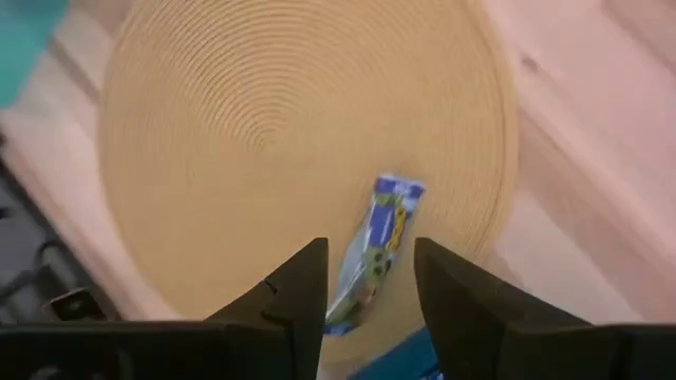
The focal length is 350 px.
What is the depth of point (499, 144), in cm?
24.2
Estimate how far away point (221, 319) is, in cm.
6.1
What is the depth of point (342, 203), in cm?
26.9
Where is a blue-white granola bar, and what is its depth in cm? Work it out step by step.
Location: (382, 234)
Edges: (338, 334), (403, 177)
Size in the image = √((403 - 338)² + (334 - 177)²) = 170 px
Actual size ≈ 12.8 cm
Distance from the camera = focal length · actual size / size in the image = 350 · 12.8 / 170 = 26.4 cm
